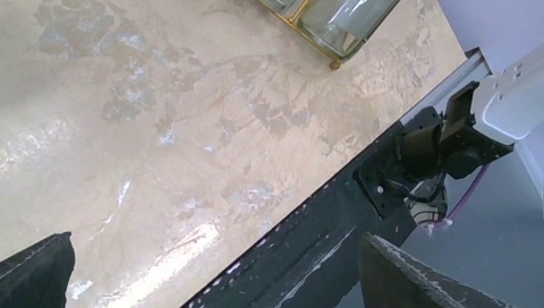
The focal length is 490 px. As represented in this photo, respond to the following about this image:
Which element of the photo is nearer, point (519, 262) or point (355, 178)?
point (355, 178)

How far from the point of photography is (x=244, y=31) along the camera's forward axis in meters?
0.562

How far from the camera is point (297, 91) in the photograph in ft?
1.935

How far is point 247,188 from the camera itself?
517 mm

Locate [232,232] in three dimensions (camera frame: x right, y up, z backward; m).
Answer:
(-0.041, -0.080, -0.495)

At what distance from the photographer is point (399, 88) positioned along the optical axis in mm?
708

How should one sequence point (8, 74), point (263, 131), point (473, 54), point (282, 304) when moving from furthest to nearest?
point (473, 54)
point (263, 131)
point (282, 304)
point (8, 74)

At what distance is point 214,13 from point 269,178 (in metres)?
0.194

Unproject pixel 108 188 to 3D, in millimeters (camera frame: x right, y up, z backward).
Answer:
(-148, -31, -429)

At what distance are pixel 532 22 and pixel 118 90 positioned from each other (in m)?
0.643

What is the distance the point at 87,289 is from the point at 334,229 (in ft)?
0.935

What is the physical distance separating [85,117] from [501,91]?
1.361 feet

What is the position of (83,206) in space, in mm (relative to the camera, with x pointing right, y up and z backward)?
(-165, -46, -413)

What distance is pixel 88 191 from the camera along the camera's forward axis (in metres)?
0.418

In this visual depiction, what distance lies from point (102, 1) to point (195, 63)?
110 millimetres

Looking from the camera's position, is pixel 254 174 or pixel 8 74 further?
pixel 254 174

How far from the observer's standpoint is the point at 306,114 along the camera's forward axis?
59.1cm

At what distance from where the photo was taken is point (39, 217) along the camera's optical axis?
1.276 feet

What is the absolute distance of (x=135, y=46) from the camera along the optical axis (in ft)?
1.559

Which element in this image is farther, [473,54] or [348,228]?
[473,54]

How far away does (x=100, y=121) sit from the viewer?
0.437 meters

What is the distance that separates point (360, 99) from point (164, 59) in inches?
11.01

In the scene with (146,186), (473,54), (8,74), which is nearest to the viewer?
(8,74)
